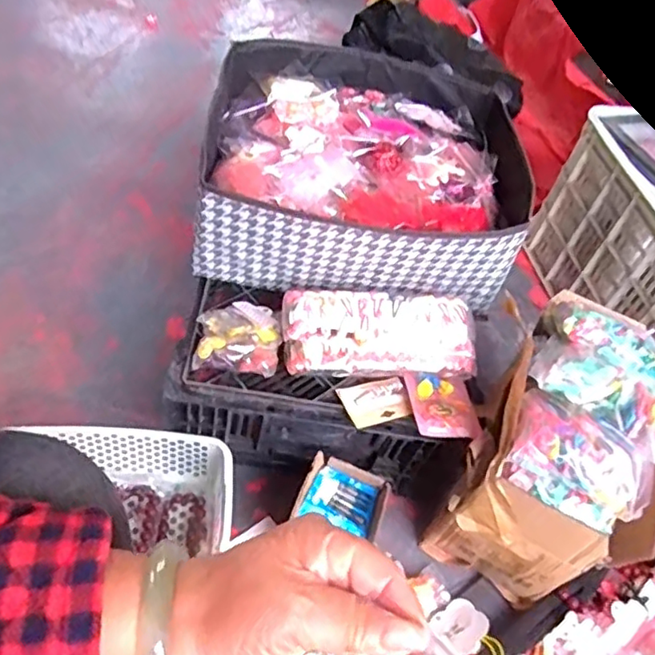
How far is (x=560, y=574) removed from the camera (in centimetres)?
69.5

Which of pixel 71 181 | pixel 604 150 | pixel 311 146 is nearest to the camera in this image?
pixel 311 146

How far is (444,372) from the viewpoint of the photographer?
2.486 feet

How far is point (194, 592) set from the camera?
25.8cm

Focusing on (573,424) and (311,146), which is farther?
(311,146)

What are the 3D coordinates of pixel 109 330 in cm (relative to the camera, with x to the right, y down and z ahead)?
(-35.8, 0.5, 100.7)

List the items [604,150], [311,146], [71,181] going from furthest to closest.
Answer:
[71,181] → [604,150] → [311,146]

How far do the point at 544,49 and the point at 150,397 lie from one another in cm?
131.8

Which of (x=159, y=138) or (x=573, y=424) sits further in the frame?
(x=159, y=138)

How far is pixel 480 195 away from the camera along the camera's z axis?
80.7 centimetres

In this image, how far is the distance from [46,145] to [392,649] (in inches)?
49.74

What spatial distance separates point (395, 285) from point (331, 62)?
36.3 centimetres

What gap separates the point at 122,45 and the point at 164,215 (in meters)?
0.547

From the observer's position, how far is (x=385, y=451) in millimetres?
806

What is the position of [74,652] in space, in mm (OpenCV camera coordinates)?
(-99, 127, 241)

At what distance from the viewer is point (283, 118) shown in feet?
2.559

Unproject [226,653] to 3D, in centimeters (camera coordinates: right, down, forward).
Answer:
(-4.1, 13.1, 24.8)

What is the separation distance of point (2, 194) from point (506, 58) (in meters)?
1.331

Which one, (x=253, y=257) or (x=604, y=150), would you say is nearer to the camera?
(x=253, y=257)

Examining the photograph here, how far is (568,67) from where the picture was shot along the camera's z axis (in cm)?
150.2

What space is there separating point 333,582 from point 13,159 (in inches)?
48.31

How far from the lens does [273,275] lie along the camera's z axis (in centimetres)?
78.2

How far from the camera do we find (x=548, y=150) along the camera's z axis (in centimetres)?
167.2
